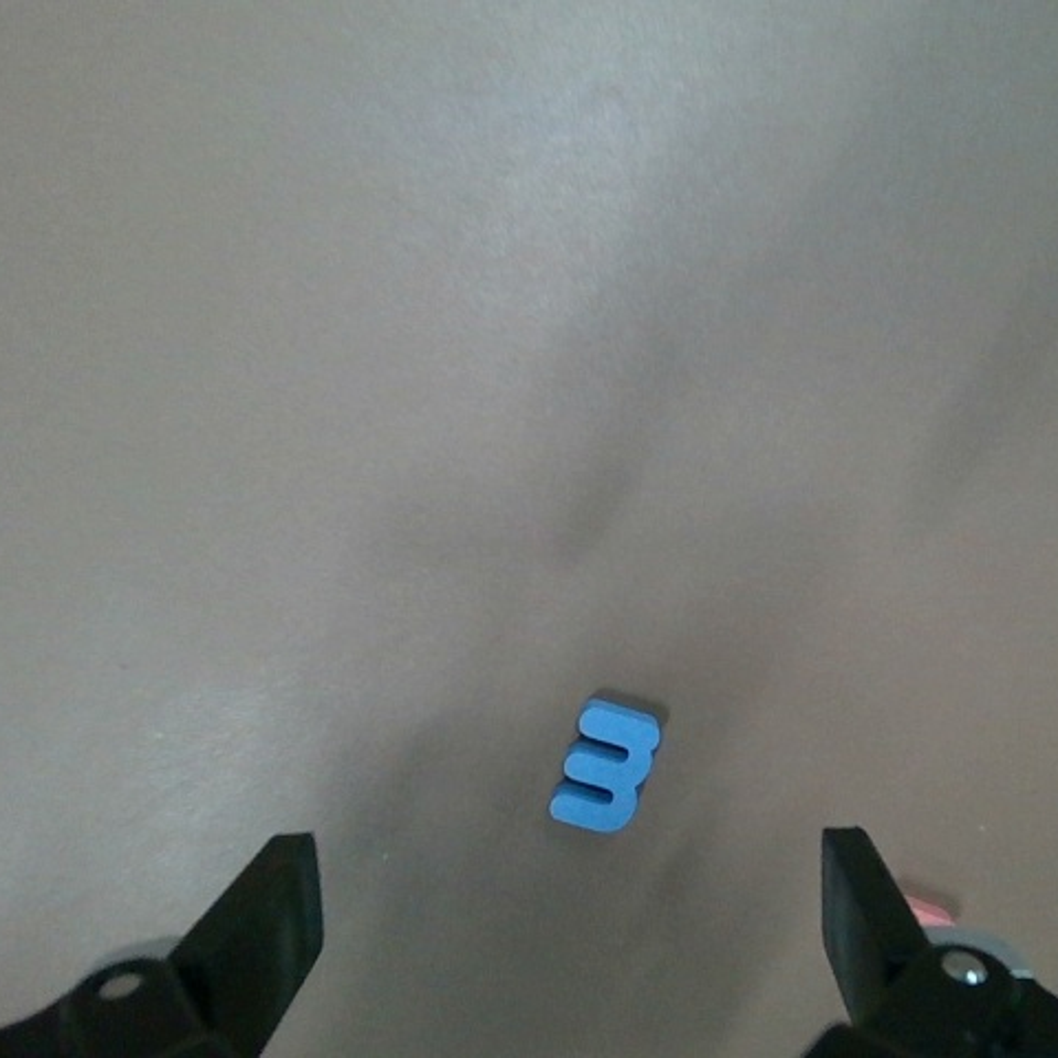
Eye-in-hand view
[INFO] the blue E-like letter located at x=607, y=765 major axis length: 3.8 cm
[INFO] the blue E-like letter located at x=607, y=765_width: 2.3 cm
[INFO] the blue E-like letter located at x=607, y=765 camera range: 24.3 cm
